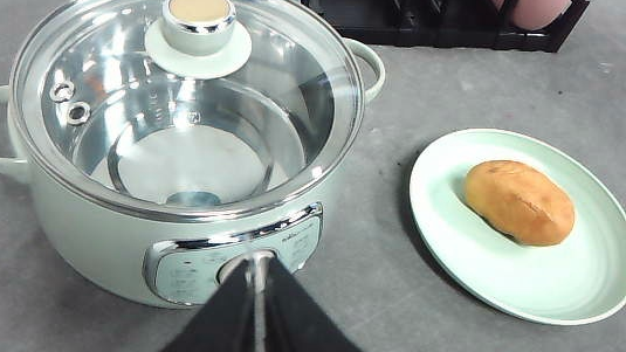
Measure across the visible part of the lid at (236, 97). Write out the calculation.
Actual size ≈ 24.0 cm
Edge pixels: (12, 97), (362, 97)
Apparent size = 362 − 12 = 350 px
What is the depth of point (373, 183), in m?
0.514
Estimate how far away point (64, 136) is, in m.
0.362
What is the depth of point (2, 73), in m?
0.553
